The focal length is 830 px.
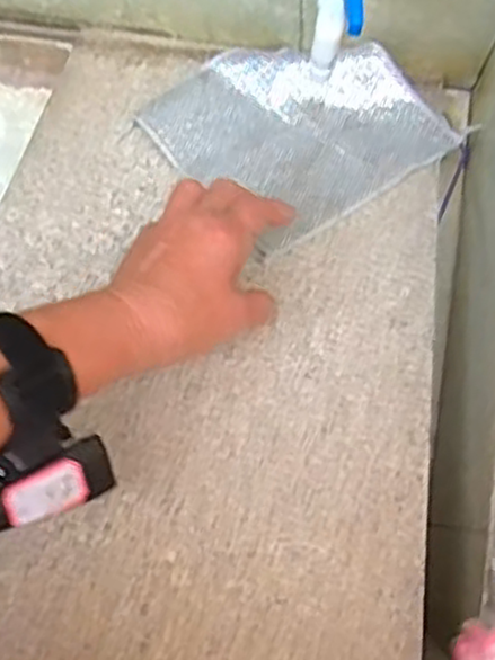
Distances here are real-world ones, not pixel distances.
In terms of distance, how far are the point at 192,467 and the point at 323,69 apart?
0.26 meters

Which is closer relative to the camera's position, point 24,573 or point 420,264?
point 24,573

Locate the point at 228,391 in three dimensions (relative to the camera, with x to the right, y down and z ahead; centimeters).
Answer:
(-1.2, 3.8, 51.6)

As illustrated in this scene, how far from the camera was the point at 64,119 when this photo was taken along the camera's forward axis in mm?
657

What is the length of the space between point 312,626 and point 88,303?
0.20m

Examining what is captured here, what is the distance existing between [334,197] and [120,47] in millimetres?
241

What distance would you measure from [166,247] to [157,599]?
188 mm

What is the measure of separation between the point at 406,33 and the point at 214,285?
33.0 centimetres

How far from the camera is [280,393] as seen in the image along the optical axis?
0.52m

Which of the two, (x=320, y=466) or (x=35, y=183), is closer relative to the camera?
(x=320, y=466)

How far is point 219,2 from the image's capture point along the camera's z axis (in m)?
0.66

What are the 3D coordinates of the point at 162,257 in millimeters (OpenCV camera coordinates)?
(-45, -39, 446)

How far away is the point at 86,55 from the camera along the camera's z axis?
27.50 inches

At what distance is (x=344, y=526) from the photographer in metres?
0.47

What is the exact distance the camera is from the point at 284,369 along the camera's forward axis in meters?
0.53

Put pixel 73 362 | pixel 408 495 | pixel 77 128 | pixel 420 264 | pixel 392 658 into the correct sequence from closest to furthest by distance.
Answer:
pixel 73 362, pixel 392 658, pixel 408 495, pixel 420 264, pixel 77 128

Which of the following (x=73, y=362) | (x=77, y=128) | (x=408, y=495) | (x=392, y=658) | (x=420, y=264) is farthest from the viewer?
(x=77, y=128)

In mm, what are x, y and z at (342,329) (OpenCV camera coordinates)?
(62, 0, 545)

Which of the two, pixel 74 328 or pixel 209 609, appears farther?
pixel 209 609

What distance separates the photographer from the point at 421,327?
1.787ft

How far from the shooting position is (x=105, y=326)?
402 millimetres

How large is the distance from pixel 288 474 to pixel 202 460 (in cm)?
5.1

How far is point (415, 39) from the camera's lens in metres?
0.66
